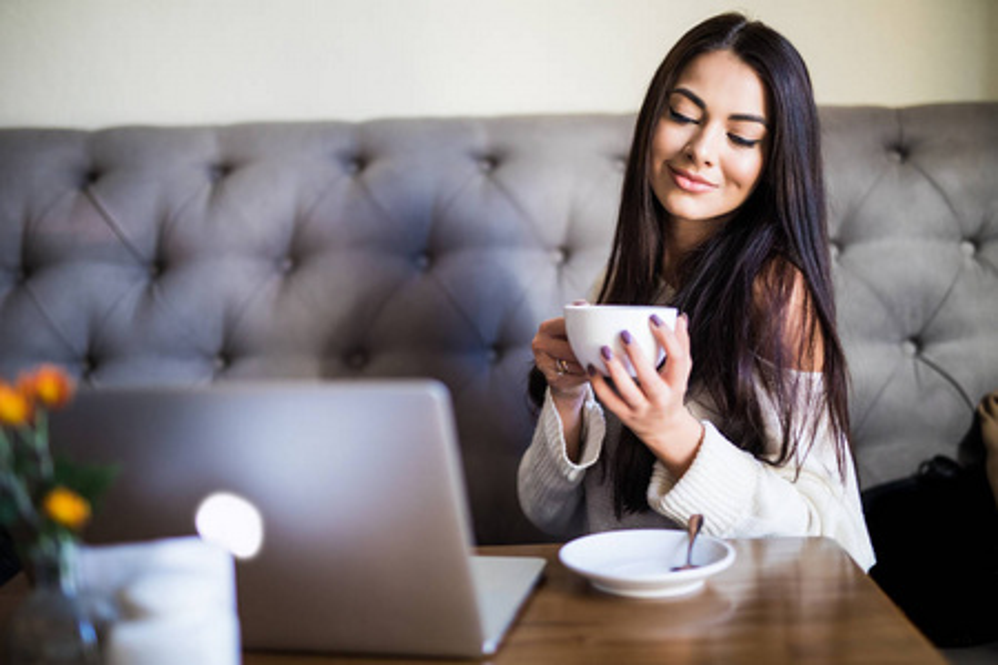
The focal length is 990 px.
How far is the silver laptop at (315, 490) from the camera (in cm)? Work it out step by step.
Edge pixels: (53, 416), (543, 567)
Physical size across the line of sight ≈ 32.6 cm
Apparent size = √((543 − 53)² + (567 − 416)²) = 513 px
Distance = focal length × physical size ÷ apparent size = 990 × 32.6 ÷ 513 = 62.9 cm
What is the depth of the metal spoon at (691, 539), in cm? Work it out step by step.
Edge pixels: (700, 514), (682, 571)
Physical size across the line of sight ≈ 5.1 cm
Apparent size = √((700 − 682)² + (571 − 514)²) = 60 px
Distance = focal length × physical size ÷ apparent size = 990 × 5.1 ÷ 60 = 84.2 cm
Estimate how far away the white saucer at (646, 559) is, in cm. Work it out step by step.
Edge pixels: (558, 559), (734, 559)
Physical size across the line of sight ≈ 14.9 cm
Apparent size = 734 − 558 = 176 px
Distance = focal length × physical size ÷ apparent size = 990 × 14.9 ÷ 176 = 83.8 cm
